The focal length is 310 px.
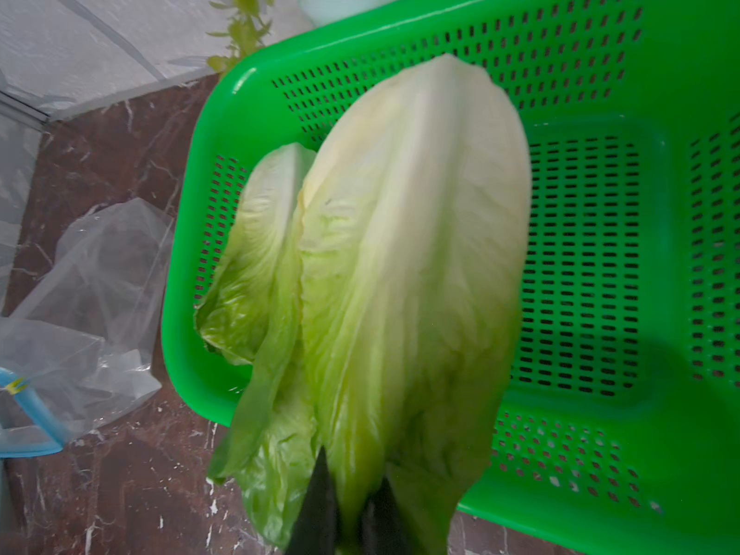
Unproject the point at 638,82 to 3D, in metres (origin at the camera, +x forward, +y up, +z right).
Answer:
(0.212, 0.115, 0.168)

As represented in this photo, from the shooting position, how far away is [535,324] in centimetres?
23.3

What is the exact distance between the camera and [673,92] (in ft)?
0.675

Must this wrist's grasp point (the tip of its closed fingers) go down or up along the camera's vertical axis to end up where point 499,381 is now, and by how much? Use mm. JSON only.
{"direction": "up", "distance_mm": 22}

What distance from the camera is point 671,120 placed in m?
0.216

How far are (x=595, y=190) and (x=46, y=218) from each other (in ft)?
2.641

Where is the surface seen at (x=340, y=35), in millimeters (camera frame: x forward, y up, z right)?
(215, 155, -22)

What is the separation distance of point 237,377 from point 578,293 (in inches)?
10.11

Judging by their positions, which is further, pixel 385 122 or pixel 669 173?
pixel 669 173

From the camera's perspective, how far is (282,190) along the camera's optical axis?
224 millimetres

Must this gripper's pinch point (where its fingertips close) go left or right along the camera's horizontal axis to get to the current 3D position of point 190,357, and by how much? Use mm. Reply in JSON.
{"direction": "left", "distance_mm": 136}

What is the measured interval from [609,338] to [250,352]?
23.8 centimetres

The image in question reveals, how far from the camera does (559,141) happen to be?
24.6cm

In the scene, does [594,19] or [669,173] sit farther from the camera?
[669,173]

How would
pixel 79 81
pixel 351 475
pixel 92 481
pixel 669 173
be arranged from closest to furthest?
pixel 351 475 < pixel 669 173 < pixel 92 481 < pixel 79 81

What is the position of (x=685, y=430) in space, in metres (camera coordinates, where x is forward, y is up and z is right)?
(0.179, -0.076, 0.166)

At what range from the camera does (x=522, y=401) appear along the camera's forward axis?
22.7 centimetres

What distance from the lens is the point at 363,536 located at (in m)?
0.066

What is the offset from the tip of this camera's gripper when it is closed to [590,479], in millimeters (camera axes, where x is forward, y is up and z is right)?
(67, -42, 115)

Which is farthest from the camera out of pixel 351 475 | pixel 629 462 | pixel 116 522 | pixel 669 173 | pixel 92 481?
pixel 92 481

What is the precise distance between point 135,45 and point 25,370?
426mm

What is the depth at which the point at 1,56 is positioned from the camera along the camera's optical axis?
0.459 metres

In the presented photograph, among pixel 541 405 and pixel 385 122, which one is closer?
pixel 385 122

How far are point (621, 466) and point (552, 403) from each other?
5.4 centimetres

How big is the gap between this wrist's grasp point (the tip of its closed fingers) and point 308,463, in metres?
0.012

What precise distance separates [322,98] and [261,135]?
6.9cm

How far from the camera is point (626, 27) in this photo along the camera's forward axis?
0.188 meters
